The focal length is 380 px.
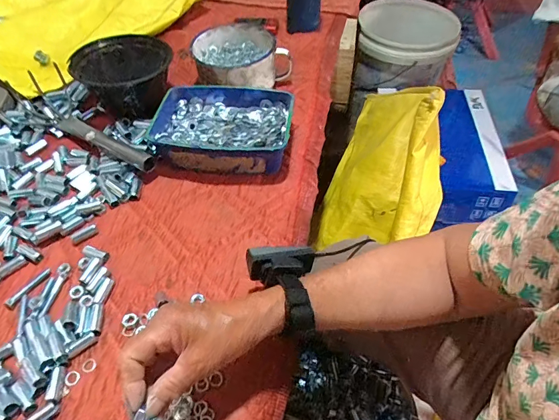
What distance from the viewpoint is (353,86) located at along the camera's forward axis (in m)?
1.210

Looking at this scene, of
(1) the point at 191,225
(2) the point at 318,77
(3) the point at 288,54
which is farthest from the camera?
(2) the point at 318,77

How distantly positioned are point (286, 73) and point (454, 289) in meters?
0.470

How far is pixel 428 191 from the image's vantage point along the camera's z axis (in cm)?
82.1

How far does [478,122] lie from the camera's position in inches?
41.88

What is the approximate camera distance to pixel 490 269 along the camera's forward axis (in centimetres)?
35.0

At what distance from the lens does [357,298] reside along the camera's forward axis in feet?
1.278

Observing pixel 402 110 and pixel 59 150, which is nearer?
pixel 59 150

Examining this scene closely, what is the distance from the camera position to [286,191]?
0.552 metres

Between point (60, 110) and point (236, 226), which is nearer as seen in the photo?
point (236, 226)

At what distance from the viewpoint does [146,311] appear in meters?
0.447

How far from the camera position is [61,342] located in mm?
412

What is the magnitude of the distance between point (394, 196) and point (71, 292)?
662 millimetres

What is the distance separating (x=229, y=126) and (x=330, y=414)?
457 mm

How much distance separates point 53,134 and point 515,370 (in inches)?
28.02

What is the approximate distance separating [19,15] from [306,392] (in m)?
0.930

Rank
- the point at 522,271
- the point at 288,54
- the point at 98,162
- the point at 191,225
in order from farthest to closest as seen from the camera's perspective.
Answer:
1. the point at 288,54
2. the point at 98,162
3. the point at 191,225
4. the point at 522,271

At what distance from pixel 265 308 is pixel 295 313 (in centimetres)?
3.3

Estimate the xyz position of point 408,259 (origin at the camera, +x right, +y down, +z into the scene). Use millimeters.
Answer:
(138, 53, 409)

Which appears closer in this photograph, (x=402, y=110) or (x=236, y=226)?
(x=236, y=226)

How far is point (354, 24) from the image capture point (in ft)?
2.856

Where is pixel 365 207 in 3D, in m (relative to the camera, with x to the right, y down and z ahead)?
(0.198, -0.005, 0.882)

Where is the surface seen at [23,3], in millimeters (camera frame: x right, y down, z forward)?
(-567, -457, 845)
